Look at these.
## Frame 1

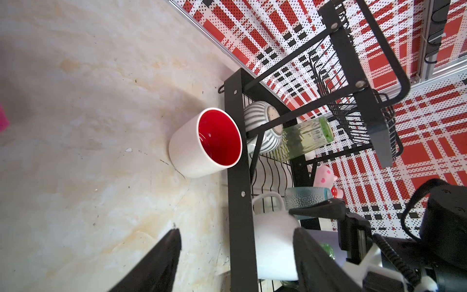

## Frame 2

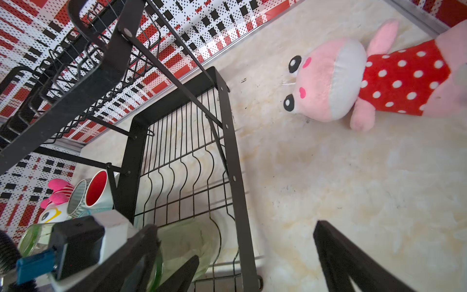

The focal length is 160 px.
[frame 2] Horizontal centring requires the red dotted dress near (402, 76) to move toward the left.
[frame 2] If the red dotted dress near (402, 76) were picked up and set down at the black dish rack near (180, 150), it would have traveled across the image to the left.
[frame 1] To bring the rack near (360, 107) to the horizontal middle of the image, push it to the left.
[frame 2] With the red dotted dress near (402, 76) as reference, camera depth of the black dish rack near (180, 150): farther.
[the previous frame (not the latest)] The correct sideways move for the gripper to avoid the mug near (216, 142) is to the right.
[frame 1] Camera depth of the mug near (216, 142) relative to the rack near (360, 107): farther.
